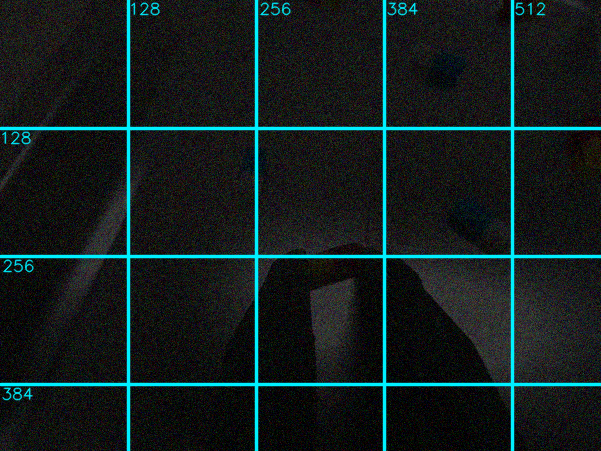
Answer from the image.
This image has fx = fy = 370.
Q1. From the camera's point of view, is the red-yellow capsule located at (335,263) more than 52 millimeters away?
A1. yes

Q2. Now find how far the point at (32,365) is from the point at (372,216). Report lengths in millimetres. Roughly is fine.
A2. 92 millimeters

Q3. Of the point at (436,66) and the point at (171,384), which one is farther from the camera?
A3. the point at (436,66)

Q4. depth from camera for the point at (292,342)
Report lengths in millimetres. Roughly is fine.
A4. 63 millimeters

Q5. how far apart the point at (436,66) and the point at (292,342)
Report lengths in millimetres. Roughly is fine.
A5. 118 millimeters

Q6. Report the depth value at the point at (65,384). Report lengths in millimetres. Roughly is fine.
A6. 82 millimeters

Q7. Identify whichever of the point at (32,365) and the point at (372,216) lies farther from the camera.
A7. the point at (372,216)

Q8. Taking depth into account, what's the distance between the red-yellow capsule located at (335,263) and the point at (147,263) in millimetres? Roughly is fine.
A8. 49 millimeters

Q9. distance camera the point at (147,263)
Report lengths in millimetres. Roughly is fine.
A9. 97 millimeters

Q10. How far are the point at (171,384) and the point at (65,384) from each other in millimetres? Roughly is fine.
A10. 23 millimeters

